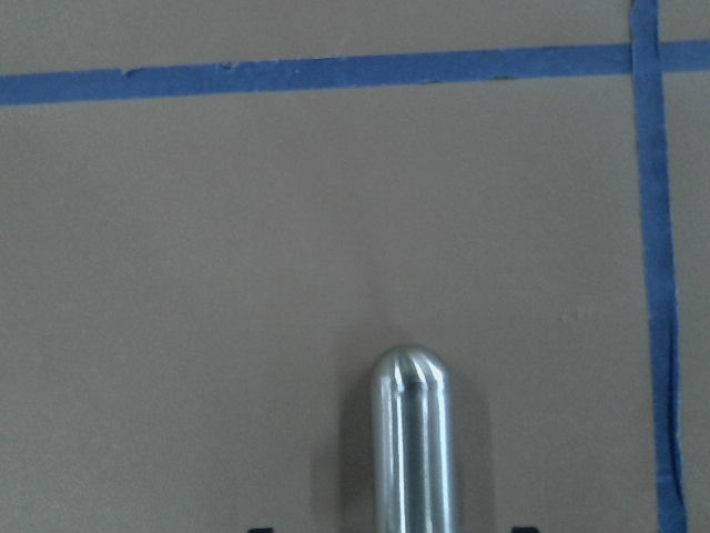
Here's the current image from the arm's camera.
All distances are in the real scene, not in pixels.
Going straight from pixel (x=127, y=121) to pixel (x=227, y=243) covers 5.0 centimetres.
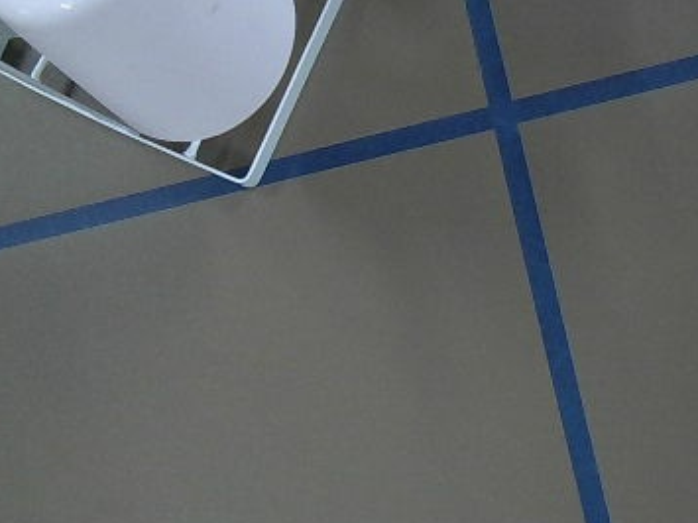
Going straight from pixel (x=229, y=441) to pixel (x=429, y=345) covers 9.5 centimetres.
